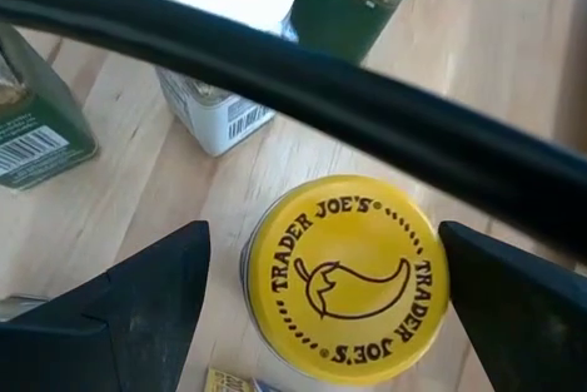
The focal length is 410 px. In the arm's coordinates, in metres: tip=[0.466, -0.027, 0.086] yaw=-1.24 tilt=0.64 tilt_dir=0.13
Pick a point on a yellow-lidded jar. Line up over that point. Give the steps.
Yellow-lidded jar: pixel (346, 269)
Where the gripper would land: (325, 237)
Error right in the picture ≈ 0.001 m
Error up in the picture ≈ -0.009 m
Picture right, in the arm's axes = (cos(yaw), sin(yaw)) = (cos(-1.24), sin(-1.24)) = (0.325, -0.946)
Picture up, in the arm's axes = (-sin(yaw), cos(yaw)) = (0.946, 0.325)
Move = error right × picture right + error up × picture up = 0.001 × (0.325, -0.946) + (-0.009) × (0.946, 0.325) = (-0.008, -0.004) m
Target = tip + move = (0.466, -0.027) + (-0.008, -0.004) = (0.458, -0.031) m
Distance to move = √((-0.008)² + (-0.004)²) = 0.009 m
Lined up before the move (within 0.02 m)? 0.009 < 0.02, so yes
